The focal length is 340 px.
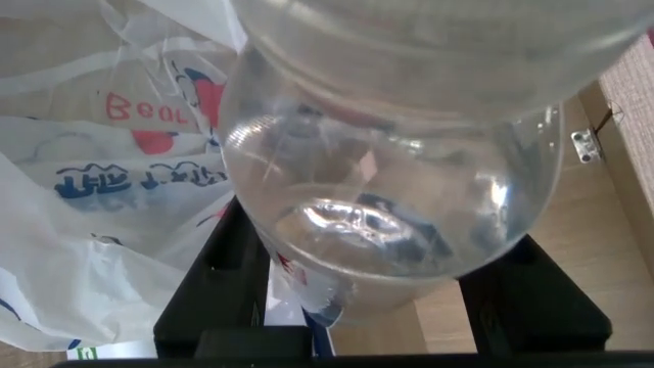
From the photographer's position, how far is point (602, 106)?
0.200 meters

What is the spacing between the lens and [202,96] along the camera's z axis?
24.3 cm

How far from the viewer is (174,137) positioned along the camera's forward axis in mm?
220

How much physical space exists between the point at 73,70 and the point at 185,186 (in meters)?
0.087

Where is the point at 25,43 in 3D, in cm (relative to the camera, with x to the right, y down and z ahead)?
(-15.1, -6.9, 16.7)

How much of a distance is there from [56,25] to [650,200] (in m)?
0.341

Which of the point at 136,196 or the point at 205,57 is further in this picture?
the point at 205,57

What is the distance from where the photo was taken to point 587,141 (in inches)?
8.97

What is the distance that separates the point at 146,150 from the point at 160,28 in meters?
0.089

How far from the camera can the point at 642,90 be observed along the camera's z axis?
17.8 centimetres

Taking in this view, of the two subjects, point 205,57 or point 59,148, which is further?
point 205,57

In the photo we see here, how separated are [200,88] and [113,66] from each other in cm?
5.7

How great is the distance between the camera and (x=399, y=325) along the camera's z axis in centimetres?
36.5

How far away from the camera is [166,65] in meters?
0.226

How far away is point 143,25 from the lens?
0.217m

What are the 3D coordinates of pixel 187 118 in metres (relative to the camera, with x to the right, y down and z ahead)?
(-0.094, -0.043, 0.228)

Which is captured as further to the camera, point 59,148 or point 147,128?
point 147,128

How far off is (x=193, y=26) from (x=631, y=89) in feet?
0.908

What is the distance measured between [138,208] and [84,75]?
0.279ft

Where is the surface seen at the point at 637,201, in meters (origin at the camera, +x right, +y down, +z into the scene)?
(0.190, 0.013, 0.201)

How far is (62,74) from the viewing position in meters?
0.178
